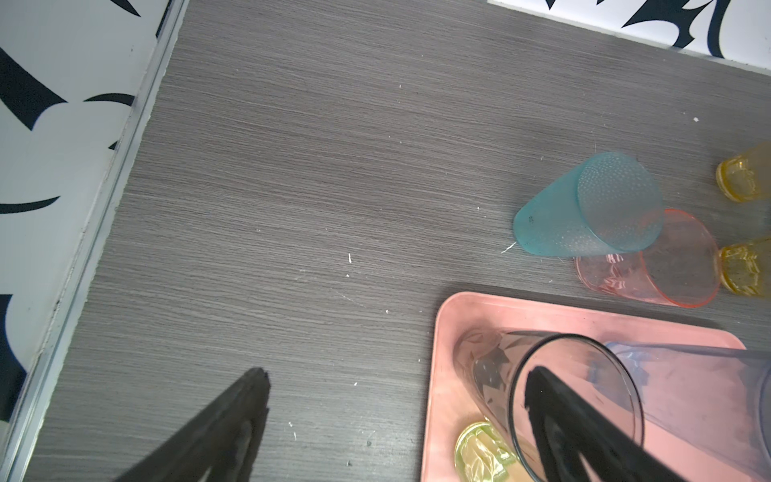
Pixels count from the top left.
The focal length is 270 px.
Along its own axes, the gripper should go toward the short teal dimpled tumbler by sixteen centimetres to the right and zero centimetres up.
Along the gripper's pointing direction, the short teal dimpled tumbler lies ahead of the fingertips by thirteen centimetres.
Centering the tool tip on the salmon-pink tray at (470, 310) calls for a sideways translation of nine centimetres to the right.
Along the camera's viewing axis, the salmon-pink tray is thirty centimetres out.
